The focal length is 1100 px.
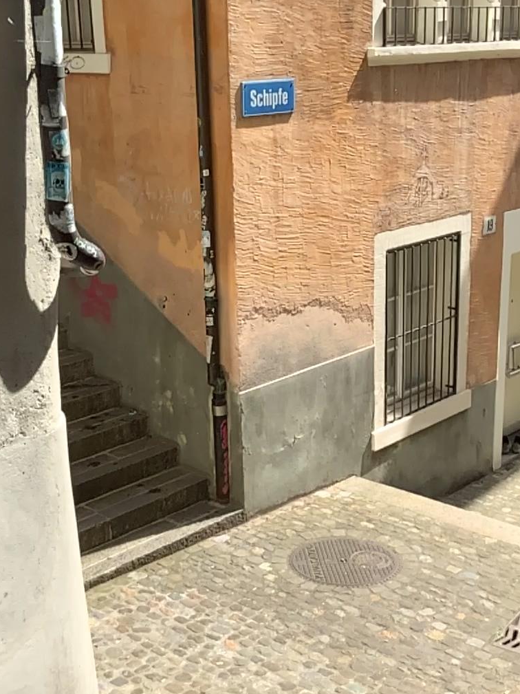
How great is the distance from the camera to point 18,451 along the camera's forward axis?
322 centimetres

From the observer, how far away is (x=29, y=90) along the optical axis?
9.85 ft

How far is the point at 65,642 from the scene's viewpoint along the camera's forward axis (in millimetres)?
3544

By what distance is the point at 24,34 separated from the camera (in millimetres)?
2951
